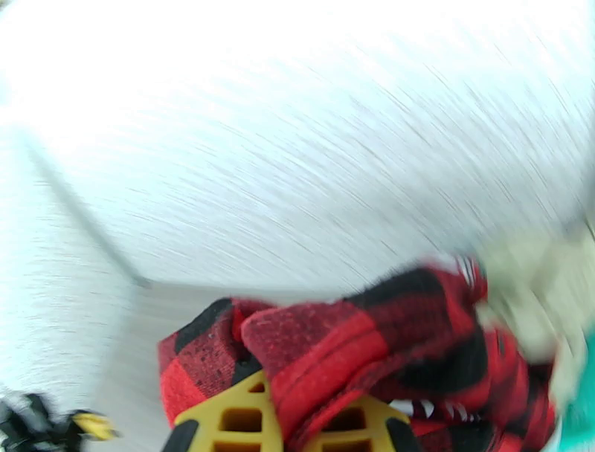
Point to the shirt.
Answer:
(319,357)

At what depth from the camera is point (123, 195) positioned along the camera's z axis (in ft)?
2.12

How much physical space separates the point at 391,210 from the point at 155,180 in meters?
0.45

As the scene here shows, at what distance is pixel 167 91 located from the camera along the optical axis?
420 millimetres

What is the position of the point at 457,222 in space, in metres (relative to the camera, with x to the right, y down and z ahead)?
(0.266, -0.012, 0.466)

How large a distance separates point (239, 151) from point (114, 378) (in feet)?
2.29

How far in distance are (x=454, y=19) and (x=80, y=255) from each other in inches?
39.81

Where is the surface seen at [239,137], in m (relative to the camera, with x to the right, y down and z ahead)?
(-0.087, -0.140, 0.460)

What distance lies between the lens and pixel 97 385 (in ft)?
2.19

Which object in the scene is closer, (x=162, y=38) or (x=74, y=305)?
(x=162, y=38)

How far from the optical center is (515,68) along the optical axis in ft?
0.86

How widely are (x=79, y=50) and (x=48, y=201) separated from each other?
0.48 metres

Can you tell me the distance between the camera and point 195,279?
2.740 ft

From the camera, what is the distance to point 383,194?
1.538 ft

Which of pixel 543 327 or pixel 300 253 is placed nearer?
pixel 543 327

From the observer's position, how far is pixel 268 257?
0.67m

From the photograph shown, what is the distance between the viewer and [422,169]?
417 millimetres

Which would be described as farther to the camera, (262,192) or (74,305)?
(74,305)
